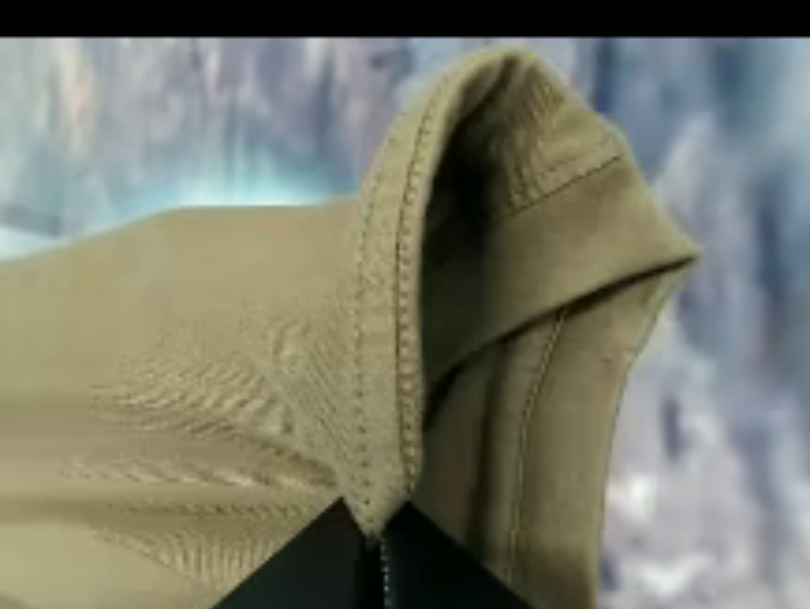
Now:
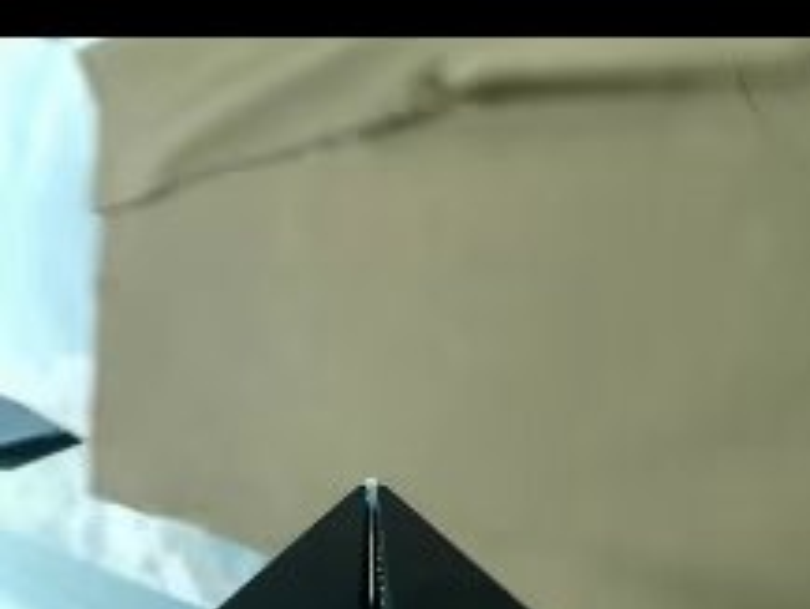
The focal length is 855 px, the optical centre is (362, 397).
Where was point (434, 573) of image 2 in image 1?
on the gripper
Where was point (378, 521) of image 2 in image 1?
on the gripper
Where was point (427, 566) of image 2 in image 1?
on the gripper
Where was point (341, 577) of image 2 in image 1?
on the gripper
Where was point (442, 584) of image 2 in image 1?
on the gripper
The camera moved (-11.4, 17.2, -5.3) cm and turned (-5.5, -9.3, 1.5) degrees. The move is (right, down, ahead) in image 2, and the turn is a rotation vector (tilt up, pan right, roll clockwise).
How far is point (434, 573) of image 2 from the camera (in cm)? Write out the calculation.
Match in image 1: it moves with the camera, so can't triangulate
Estimated depth ≈ 12.7 cm
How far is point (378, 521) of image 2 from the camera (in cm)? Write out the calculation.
Match in image 1: it moves with the camera, so can't triangulate
Estimated depth ≈ 15.1 cm
